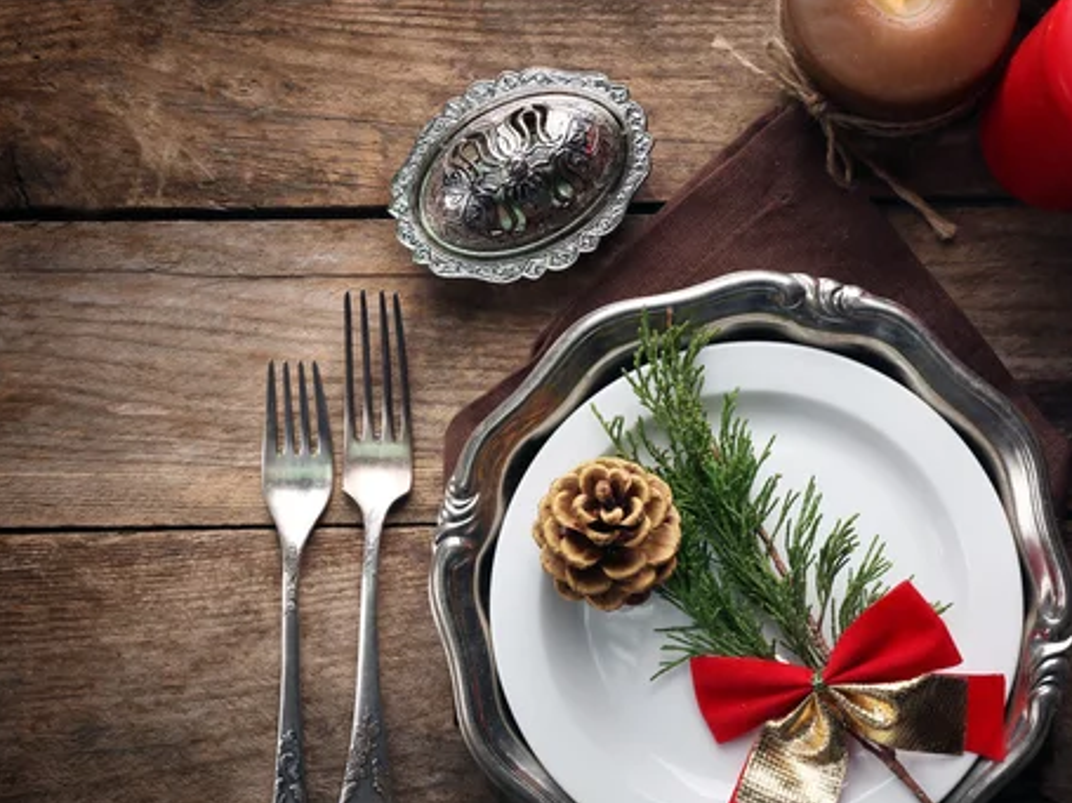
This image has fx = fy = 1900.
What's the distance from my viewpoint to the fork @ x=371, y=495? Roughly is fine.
649mm.
